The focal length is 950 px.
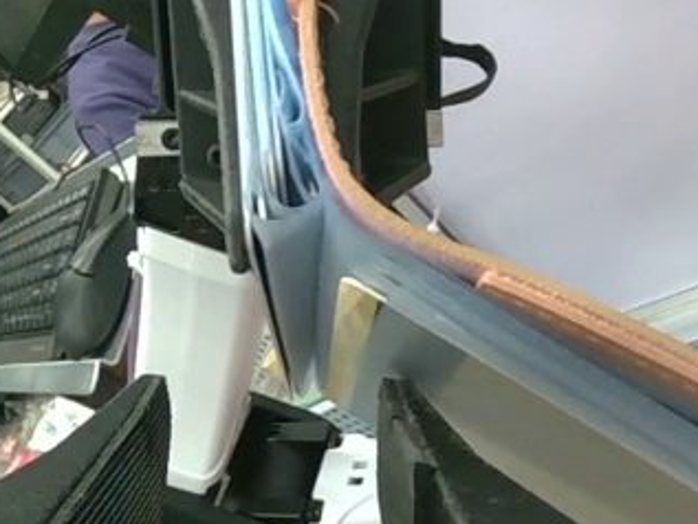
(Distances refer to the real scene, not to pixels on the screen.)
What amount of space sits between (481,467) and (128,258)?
20.43 inches

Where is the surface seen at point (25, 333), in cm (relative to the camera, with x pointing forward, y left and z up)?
(70.2, 24.3, -5.4)

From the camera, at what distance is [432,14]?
231 mm

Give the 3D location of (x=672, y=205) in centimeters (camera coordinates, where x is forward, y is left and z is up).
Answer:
(72.2, -24.3, 4.2)

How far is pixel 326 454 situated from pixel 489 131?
0.309 meters

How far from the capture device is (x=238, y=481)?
1.698 ft

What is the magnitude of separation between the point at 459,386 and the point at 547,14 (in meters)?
0.550

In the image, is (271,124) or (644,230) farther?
(644,230)

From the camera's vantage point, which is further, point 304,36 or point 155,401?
point 304,36

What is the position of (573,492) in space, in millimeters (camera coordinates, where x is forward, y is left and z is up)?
(149, -35, -36)

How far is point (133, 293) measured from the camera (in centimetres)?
58.1

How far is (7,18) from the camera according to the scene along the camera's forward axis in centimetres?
70.7

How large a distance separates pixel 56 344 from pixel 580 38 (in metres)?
0.414

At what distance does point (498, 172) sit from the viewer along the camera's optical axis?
748 millimetres

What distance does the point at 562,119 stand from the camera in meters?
0.700

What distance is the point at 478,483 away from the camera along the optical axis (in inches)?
3.91

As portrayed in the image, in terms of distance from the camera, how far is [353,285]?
0.474 ft

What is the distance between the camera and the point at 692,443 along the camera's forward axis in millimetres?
128

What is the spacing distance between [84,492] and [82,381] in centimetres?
50.4

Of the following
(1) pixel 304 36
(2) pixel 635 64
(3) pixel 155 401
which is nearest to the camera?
(3) pixel 155 401

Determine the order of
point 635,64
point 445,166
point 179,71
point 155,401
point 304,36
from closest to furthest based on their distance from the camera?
point 155,401 → point 304,36 → point 179,71 → point 635,64 → point 445,166

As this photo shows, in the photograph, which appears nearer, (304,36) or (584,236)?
(304,36)

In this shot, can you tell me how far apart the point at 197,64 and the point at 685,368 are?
14.6cm
